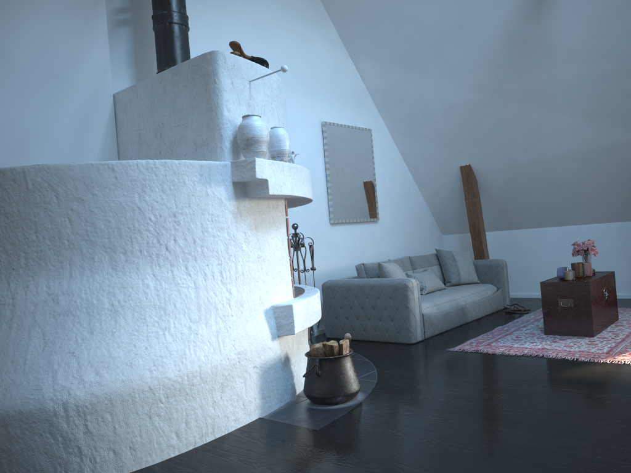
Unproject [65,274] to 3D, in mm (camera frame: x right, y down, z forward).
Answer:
(-1340, 206, 2924)

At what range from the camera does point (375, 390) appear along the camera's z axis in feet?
12.3

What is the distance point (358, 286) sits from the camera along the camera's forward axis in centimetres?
548

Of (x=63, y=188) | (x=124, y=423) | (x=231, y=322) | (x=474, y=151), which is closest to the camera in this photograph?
(x=124, y=423)

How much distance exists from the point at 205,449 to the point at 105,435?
21.2 inches

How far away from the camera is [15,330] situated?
2765 millimetres

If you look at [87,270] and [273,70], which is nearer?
[87,270]

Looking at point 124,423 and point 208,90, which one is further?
point 208,90

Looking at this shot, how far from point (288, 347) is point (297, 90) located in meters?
3.32

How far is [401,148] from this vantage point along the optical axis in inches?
296

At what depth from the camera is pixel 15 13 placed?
368 cm

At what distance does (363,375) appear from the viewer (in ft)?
13.7

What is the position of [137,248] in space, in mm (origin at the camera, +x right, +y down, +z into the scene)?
(-991, 67, 3047)

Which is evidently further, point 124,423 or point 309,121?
point 309,121

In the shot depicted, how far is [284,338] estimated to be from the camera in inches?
146

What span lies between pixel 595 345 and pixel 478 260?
2.64 m

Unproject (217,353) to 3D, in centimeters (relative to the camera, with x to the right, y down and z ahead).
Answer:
(-56, 67, 313)

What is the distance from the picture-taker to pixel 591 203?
6770mm

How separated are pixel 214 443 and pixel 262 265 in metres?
1.13

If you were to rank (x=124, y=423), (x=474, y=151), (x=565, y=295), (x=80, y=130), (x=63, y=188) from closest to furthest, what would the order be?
(x=124, y=423), (x=63, y=188), (x=80, y=130), (x=565, y=295), (x=474, y=151)

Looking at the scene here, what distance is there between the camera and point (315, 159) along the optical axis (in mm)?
6215

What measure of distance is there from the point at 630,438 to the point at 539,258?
16.9ft

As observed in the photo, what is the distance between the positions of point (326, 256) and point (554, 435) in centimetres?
379
